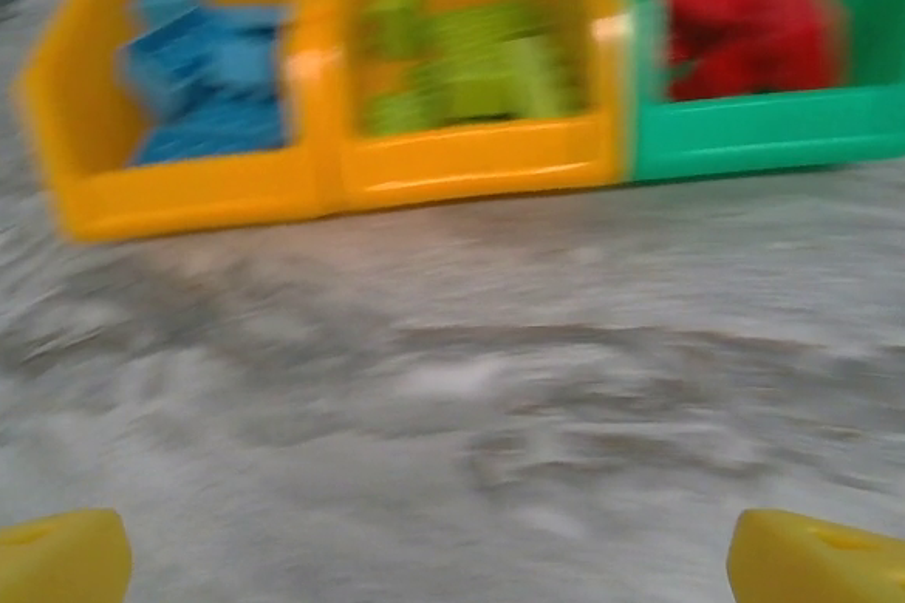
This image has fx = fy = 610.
the containers at pixel [457, 177] lateral side relative to the gripper	right
the containers at pixel [457, 177] forward offset from the jaw tips along the gripper's axis	18.2 cm
gripper-frame up/down to the containers at pixel [457, 177]	up: 1.6 cm
